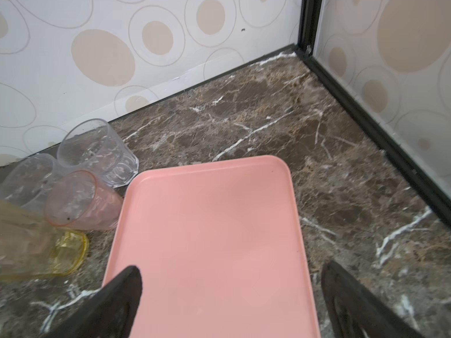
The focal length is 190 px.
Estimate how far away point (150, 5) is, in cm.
34.0
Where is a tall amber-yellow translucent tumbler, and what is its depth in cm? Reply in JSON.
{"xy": [10, 247], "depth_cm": 23.2}
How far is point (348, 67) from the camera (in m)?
0.392
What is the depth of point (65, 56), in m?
0.356
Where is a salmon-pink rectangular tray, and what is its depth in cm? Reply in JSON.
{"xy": [208, 234], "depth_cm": 27.9}
